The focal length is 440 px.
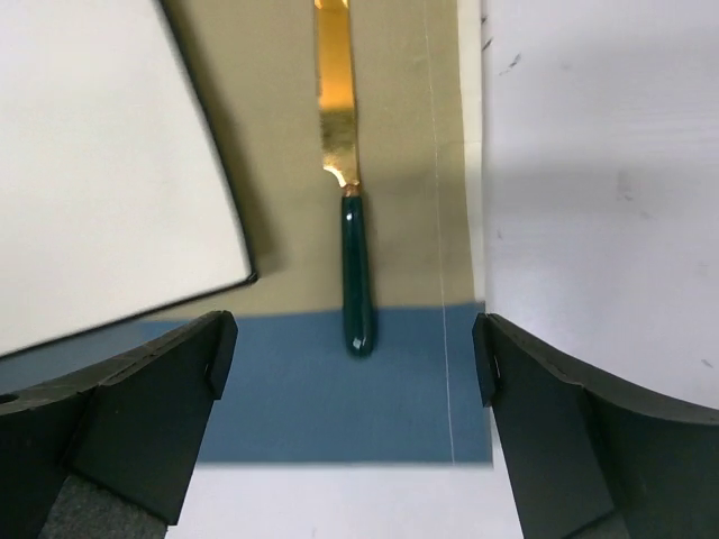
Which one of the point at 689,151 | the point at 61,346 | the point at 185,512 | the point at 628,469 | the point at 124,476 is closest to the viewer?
the point at 628,469

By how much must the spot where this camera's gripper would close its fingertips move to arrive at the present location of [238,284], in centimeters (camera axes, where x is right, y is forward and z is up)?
(-5.5, 5.6, 1.1)

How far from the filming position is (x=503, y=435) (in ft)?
0.409

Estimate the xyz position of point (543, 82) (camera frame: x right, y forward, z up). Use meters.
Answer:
(0.074, 0.186, 0.078)

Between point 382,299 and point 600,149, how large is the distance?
118 millimetres

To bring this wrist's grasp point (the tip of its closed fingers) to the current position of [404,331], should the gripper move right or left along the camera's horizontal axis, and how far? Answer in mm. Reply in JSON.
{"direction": "right", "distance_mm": 23}

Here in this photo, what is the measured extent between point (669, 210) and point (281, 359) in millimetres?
197

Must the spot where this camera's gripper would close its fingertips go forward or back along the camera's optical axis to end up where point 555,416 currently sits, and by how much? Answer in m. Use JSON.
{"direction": "back", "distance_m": 0.059}

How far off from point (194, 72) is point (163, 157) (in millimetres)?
41

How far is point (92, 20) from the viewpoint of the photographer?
0.187 metres

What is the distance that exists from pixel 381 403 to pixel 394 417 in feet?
0.033

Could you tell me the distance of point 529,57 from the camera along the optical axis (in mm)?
184

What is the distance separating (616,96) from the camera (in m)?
0.184

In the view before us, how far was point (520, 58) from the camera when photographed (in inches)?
7.26

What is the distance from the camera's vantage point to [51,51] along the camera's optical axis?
0.635 feet

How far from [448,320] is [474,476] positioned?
97 mm

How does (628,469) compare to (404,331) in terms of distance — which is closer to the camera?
(628,469)

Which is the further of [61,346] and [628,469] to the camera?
[61,346]

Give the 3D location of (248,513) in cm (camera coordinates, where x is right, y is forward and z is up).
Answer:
(-7.4, 26.8, -15.2)

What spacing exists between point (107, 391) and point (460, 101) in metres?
0.167

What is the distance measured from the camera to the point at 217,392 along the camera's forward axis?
0.143 metres

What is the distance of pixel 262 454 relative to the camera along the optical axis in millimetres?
244

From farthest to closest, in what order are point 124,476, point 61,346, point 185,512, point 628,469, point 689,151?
point 185,512
point 61,346
point 689,151
point 124,476
point 628,469

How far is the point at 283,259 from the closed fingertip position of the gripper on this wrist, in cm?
7.9

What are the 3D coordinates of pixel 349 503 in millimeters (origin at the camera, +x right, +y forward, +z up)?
(-12, 258, -140)

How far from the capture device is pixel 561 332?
21.5 cm

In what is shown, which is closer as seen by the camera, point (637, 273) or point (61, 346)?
point (637, 273)
